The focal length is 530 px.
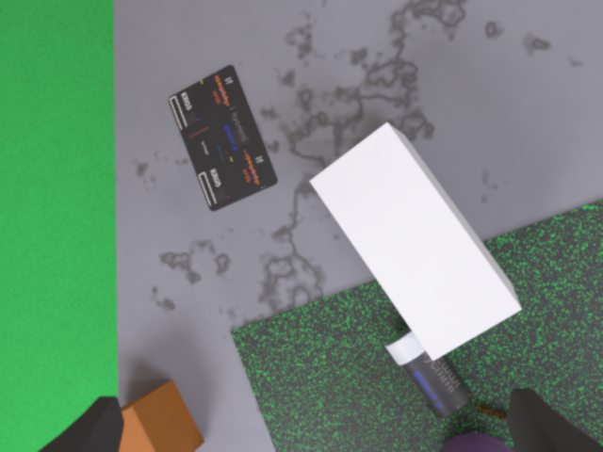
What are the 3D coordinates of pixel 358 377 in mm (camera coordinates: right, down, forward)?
(37, 97, 342)

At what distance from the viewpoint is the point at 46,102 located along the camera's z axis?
1244 mm

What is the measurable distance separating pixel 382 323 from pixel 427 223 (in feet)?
0.333

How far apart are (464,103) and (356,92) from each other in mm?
65

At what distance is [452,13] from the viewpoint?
1.020 feet

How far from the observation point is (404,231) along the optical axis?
0.850 ft

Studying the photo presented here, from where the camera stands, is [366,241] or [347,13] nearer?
[366,241]

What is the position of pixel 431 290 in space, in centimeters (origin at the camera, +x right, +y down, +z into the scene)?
(6.2, 3.1, 25.7)

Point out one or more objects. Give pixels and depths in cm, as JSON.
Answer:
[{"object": "battery", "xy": [430, 375], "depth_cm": 30.2}, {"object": "bolt", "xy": [492, 412], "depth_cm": 31.2}, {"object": "card", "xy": [222, 138], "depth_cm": 36.0}, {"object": "block", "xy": [415, 242], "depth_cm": 25.8}]

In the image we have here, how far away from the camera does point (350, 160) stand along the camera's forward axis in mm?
265

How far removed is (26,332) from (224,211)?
116.6 cm

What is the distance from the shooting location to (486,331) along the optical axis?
0.316 metres

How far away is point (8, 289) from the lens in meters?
1.319

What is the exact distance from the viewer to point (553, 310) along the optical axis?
0.304 metres

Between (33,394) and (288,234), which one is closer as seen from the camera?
(288,234)

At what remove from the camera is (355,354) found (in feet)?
1.121

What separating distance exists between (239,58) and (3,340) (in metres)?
1.274

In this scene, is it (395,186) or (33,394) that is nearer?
(395,186)
